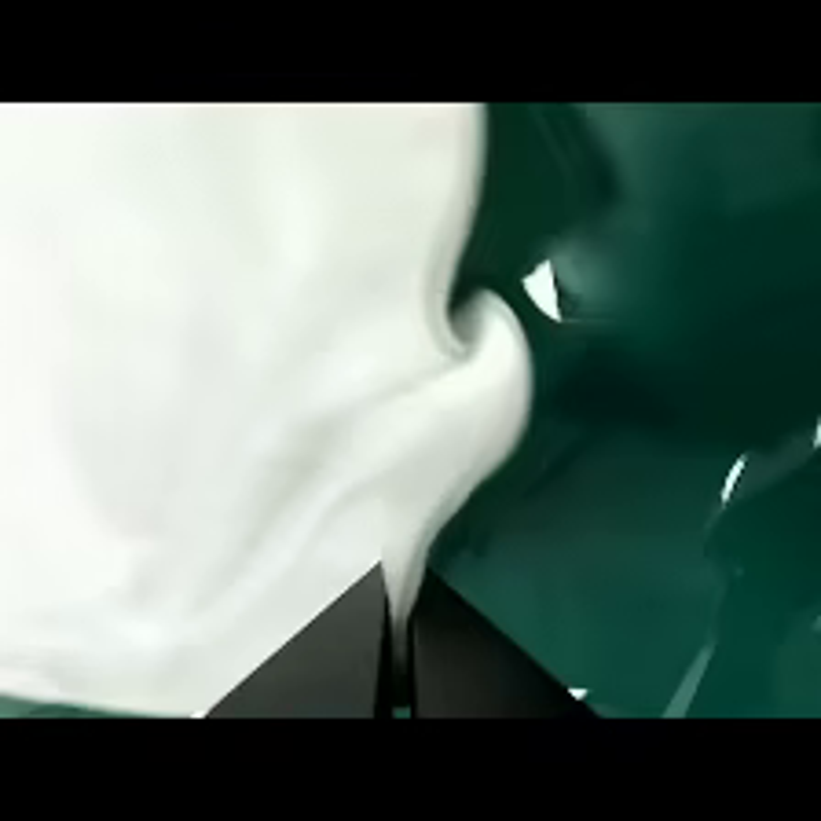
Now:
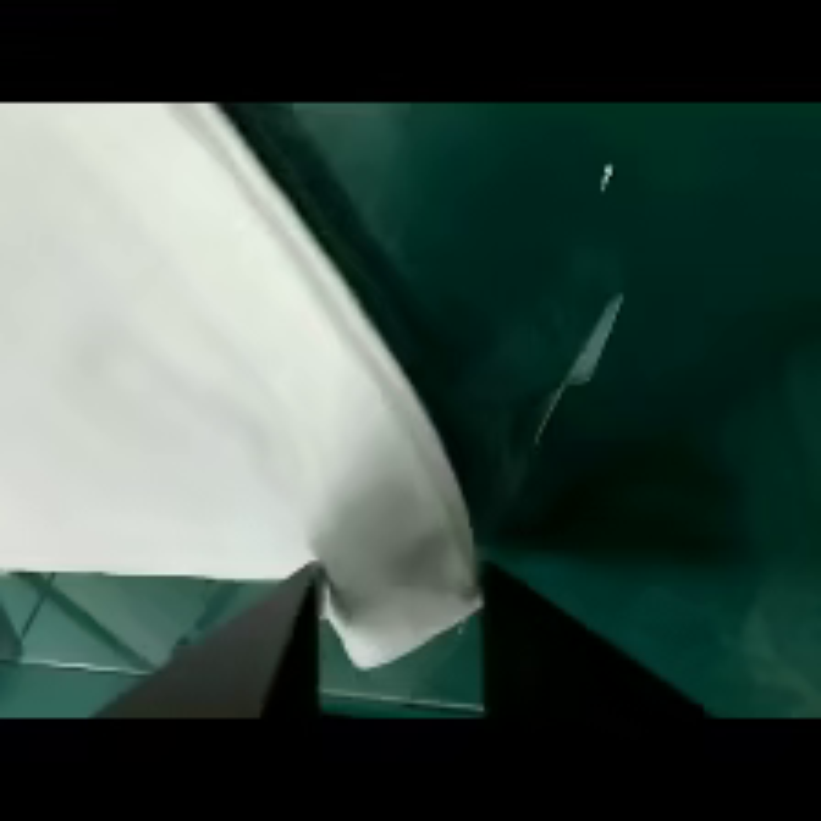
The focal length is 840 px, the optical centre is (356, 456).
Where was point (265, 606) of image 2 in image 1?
on the gripper
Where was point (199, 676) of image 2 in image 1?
on the gripper
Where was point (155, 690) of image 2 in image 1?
on the gripper
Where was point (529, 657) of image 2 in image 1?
on the gripper
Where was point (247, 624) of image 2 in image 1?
on the gripper
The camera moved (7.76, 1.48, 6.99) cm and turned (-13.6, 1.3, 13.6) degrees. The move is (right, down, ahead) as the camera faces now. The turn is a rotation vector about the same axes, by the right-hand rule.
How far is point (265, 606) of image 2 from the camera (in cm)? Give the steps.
Match in image 1: it moves with the camera, so can't triangulate
Depth by eye: about 14.3 cm
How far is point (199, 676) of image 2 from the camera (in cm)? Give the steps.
Match in image 1: it moves with the camera, so can't triangulate
Depth by eye: about 11.6 cm
